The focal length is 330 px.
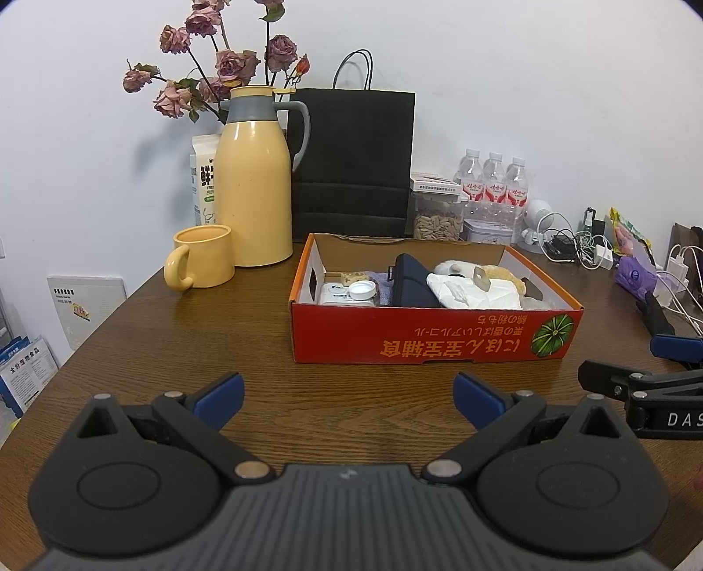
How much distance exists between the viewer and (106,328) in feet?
1.158

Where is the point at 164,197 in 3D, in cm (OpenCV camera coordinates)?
(-48.5, -25.1, 73.6)

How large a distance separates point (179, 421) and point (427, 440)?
21.8 centimetres

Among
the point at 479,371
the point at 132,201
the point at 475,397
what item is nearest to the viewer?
the point at 475,397

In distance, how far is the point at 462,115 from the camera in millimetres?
657

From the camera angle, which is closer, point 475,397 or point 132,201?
point 475,397

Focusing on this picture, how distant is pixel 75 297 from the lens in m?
0.854

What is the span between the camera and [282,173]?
512 mm

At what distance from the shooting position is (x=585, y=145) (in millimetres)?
659

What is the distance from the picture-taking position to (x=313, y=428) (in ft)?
0.825

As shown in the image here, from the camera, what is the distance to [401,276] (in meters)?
0.365

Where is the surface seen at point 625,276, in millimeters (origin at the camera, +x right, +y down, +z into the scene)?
(626, -37, 549)

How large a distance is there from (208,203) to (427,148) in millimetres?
499

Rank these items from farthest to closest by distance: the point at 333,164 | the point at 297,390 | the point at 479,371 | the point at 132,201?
the point at 132,201 > the point at 333,164 > the point at 479,371 > the point at 297,390

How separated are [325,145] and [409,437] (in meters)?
0.552

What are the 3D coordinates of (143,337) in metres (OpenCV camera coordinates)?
(-0.254, 0.054, 0.347)

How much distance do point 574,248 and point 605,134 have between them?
37.4 cm

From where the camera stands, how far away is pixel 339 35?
57.4 cm

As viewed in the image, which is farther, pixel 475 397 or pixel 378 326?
pixel 378 326

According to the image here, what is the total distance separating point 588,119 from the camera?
2.048 ft

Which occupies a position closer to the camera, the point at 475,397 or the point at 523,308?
the point at 475,397

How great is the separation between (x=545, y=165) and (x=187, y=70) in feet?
3.080

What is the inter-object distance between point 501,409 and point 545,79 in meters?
0.888
